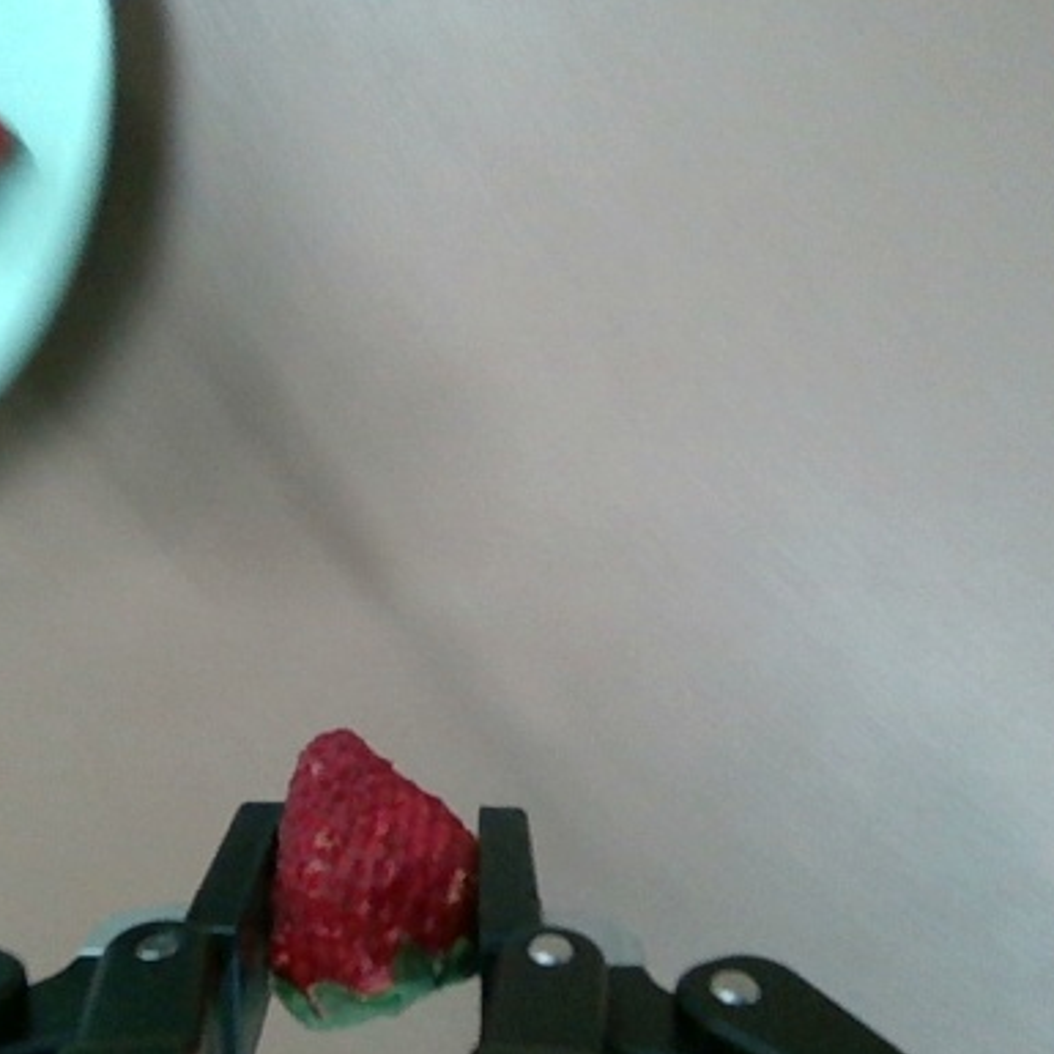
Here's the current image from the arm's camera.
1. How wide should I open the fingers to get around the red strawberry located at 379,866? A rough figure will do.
3 cm
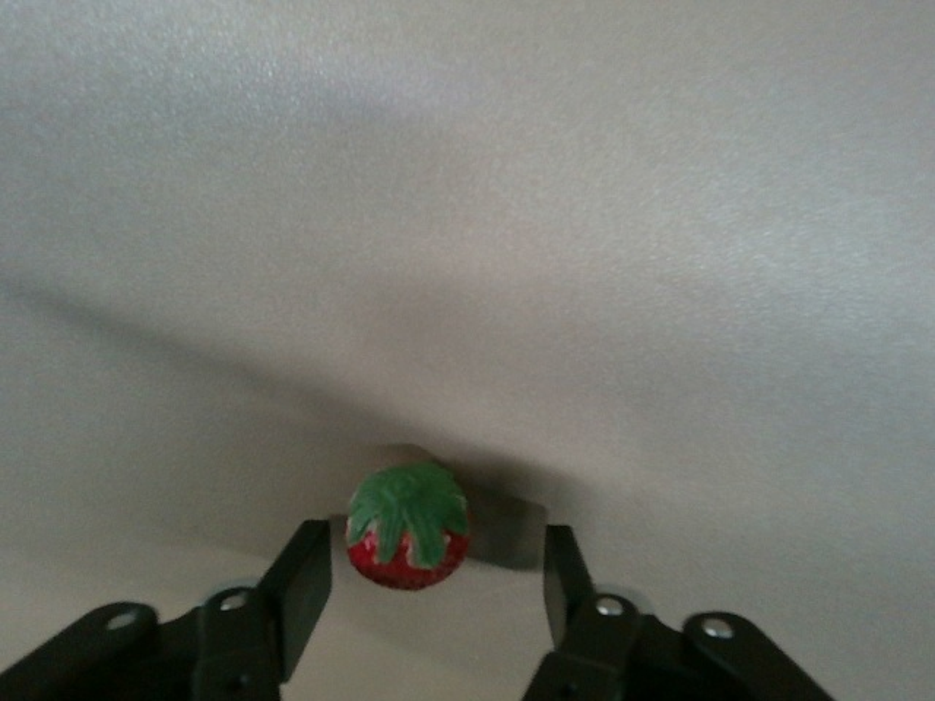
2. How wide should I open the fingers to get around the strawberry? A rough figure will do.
3 cm
